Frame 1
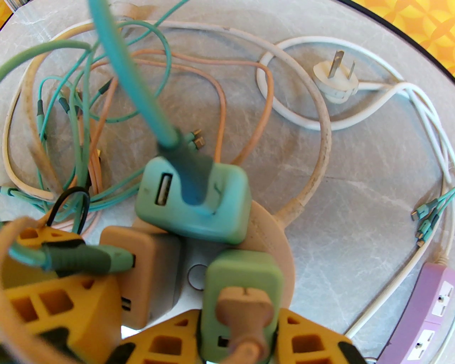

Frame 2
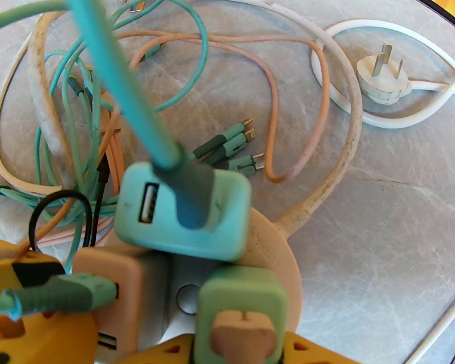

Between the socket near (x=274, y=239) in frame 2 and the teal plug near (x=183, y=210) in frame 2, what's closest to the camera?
Should be the teal plug.
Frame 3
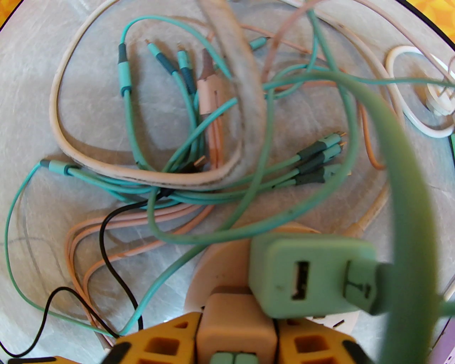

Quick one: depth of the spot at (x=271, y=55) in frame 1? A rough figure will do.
Maybe 17 cm.
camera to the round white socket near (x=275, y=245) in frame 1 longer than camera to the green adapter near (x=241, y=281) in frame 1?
yes
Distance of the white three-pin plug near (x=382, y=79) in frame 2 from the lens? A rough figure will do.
The white three-pin plug near (x=382, y=79) in frame 2 sits about 14 cm away.
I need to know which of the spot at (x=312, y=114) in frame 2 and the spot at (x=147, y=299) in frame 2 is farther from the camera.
The more distant is the spot at (x=312, y=114) in frame 2.
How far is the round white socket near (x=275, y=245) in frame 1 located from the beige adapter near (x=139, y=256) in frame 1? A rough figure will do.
roughly 6 cm
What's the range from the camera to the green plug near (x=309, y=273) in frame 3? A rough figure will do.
It's 6 cm away.
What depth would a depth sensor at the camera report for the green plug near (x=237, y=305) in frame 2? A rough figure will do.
About 7 cm.
